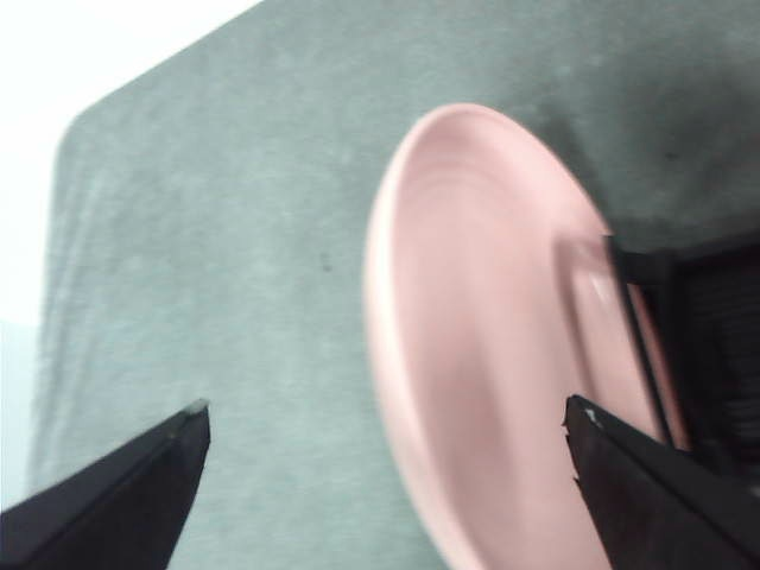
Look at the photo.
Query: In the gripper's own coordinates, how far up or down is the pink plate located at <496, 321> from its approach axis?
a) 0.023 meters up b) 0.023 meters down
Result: b) 0.023 meters down
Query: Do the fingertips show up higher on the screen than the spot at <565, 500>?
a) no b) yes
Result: b) yes
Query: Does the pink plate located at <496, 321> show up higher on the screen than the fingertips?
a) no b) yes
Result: b) yes
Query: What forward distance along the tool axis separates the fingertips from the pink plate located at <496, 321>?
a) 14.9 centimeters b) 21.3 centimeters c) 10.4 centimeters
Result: c) 10.4 centimeters
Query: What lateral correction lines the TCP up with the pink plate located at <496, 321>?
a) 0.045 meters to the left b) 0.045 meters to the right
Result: b) 0.045 meters to the right
